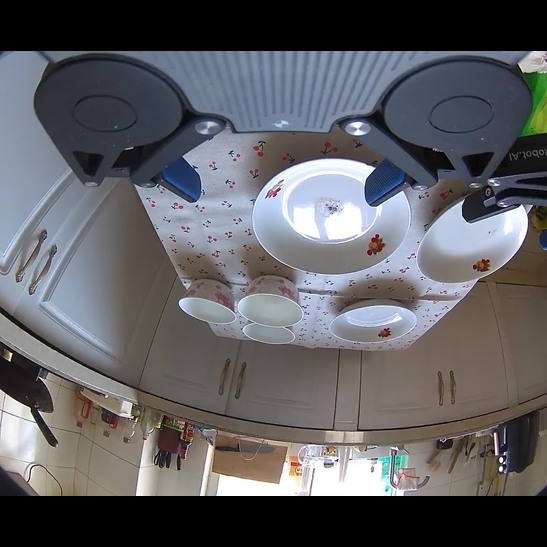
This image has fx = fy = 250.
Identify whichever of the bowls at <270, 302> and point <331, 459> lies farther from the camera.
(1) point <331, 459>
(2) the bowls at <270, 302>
(1) point <331, 459>
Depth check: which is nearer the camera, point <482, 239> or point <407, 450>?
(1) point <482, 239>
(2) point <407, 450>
(1) point <482, 239>
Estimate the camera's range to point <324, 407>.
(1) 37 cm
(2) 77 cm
(2) 77 cm
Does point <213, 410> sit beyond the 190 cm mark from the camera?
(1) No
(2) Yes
(1) No
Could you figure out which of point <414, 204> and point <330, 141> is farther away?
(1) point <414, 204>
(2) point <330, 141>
(1) point <414, 204>
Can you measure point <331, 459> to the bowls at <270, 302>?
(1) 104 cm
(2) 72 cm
(1) 104 cm
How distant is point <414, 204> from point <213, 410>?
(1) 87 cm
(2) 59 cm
(1) 87 cm
